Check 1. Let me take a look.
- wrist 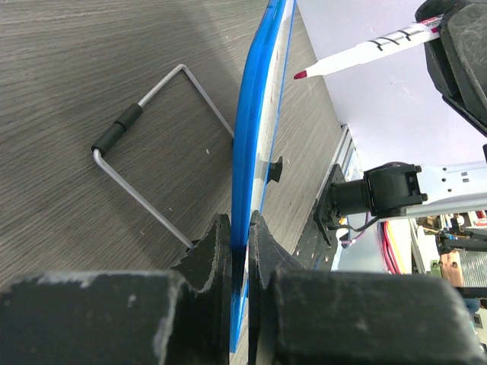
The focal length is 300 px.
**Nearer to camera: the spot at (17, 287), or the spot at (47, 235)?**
The spot at (17, 287)

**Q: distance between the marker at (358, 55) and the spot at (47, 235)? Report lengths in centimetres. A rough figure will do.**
~20 cm

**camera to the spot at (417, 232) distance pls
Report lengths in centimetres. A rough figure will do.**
~140 cm

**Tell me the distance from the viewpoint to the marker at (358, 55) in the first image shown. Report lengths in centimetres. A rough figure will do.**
~15 cm

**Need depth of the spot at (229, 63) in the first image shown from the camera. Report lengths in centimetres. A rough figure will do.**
~37 cm

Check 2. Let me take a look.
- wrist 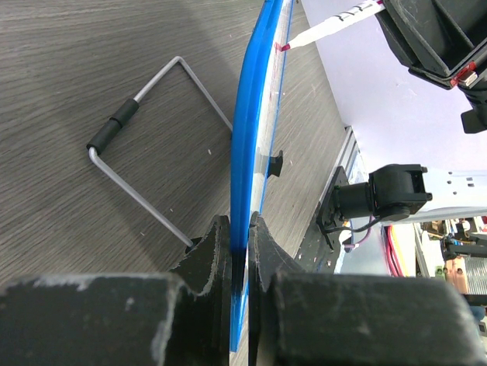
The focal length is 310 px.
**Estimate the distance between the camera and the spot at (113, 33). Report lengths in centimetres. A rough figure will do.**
~23 cm

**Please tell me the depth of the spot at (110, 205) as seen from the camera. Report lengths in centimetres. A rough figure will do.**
~20 cm

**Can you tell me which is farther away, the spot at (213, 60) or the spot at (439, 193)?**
The spot at (439, 193)

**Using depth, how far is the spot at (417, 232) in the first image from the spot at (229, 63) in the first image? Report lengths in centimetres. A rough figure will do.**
~138 cm

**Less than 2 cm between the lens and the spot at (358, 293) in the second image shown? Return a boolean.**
False

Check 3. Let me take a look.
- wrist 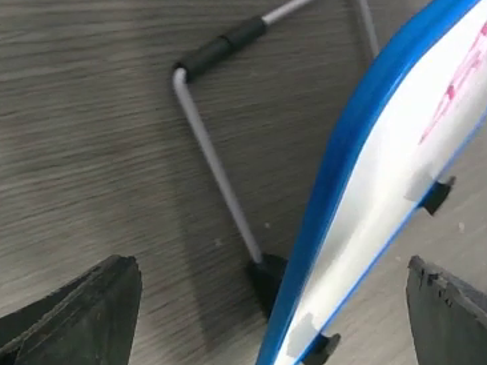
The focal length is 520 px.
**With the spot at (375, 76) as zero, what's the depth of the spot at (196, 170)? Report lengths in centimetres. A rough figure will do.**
~15 cm

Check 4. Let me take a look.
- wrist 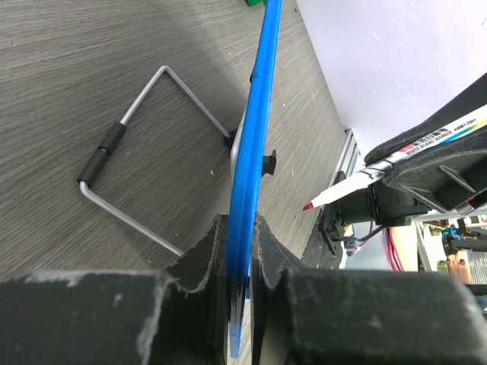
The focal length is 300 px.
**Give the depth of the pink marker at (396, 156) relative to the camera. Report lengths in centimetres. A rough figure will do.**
~18 cm

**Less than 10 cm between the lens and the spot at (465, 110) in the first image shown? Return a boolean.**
False

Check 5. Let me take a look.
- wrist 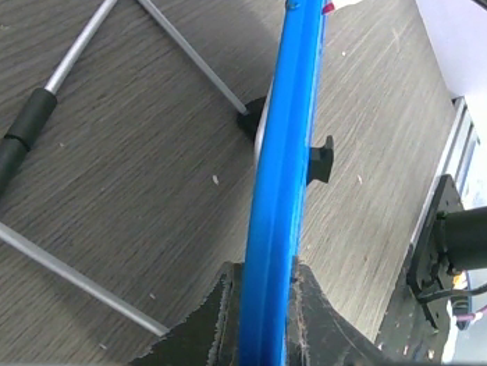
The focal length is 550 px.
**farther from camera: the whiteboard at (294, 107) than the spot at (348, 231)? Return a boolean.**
False

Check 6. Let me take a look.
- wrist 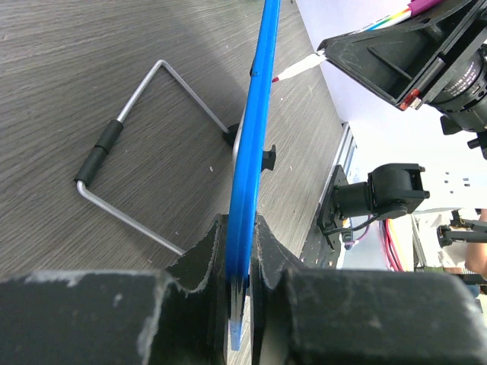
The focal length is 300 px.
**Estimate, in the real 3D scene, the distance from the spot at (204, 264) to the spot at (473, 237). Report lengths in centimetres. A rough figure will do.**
~160 cm

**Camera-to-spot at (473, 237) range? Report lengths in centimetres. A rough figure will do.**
~130 cm

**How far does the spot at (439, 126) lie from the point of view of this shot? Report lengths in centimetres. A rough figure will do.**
~71 cm

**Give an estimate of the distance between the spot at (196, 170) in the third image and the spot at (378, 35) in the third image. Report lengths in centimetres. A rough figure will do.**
~17 cm

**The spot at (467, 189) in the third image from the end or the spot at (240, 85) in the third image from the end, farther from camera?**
The spot at (240, 85) in the third image from the end

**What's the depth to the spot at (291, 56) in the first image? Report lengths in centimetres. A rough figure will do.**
~57 cm

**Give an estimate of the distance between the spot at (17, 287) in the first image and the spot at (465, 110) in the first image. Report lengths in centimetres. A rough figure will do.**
~23 cm

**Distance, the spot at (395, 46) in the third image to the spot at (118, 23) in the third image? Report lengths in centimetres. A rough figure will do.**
~14 cm

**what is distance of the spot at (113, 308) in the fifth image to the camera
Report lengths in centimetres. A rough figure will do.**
~23 cm

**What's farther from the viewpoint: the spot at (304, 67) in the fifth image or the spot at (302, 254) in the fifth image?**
The spot at (302, 254) in the fifth image

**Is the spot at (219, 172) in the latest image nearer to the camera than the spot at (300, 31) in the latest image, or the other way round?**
The spot at (219, 172) in the latest image

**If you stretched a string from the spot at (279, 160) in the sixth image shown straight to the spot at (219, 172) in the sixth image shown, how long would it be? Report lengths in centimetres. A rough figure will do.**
~14 cm

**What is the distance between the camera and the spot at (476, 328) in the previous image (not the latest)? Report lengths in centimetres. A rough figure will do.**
~62 cm

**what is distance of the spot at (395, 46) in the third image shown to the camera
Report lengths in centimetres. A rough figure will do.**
~10 cm

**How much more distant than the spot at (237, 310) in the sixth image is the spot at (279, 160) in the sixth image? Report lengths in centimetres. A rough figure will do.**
~33 cm

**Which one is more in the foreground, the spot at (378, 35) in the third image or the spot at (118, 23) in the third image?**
The spot at (118, 23) in the third image

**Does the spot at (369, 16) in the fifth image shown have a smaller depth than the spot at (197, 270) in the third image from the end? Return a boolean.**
False

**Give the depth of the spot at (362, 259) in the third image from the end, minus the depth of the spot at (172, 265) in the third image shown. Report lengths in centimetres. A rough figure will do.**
43 cm

